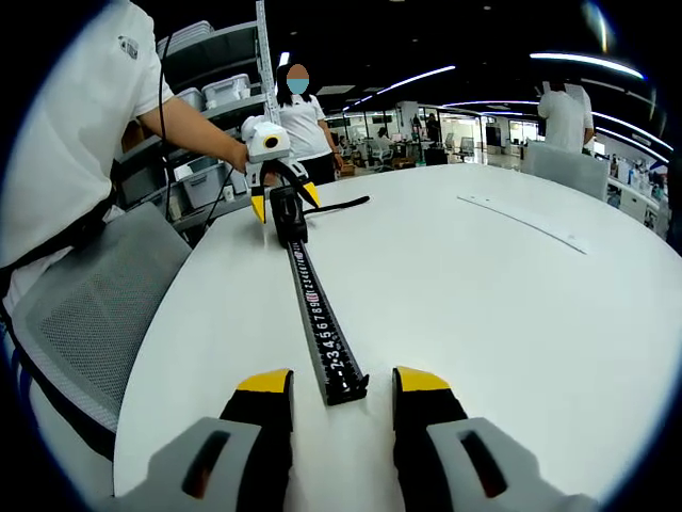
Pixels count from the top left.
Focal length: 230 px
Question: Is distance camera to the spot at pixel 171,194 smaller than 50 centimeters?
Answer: no

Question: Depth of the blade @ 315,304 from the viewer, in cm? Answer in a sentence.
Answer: From the viewpoint of this photo, the blade @ 315,304 is 18.6 centimeters away.

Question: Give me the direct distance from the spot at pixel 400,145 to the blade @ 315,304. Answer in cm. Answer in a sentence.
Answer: The distance separating the spot at pixel 400,145 and the blade @ 315,304 is roughly 519.6 centimeters.

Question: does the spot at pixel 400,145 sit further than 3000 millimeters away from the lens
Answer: yes

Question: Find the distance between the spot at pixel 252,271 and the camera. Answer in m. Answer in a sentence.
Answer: The depth of the spot at pixel 252,271 is 0.281 meters.

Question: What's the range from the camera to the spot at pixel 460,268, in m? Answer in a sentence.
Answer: Along the camera's viewing axis, the spot at pixel 460,268 is 0.214 meters out.

